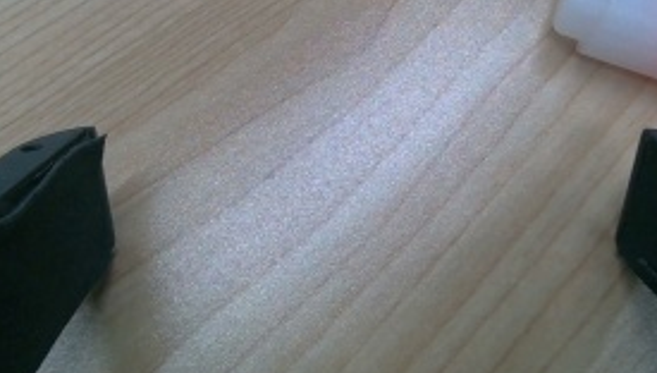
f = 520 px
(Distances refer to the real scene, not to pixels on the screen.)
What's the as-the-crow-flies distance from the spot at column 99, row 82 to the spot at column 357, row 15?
0.057 m
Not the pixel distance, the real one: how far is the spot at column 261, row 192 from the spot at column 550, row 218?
0.055 m
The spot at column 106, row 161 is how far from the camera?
0.102 m
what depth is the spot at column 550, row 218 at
0.098 m
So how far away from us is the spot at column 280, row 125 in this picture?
0.104 m
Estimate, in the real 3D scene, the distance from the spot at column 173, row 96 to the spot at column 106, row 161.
0.018 m
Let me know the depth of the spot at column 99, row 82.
0.108 m
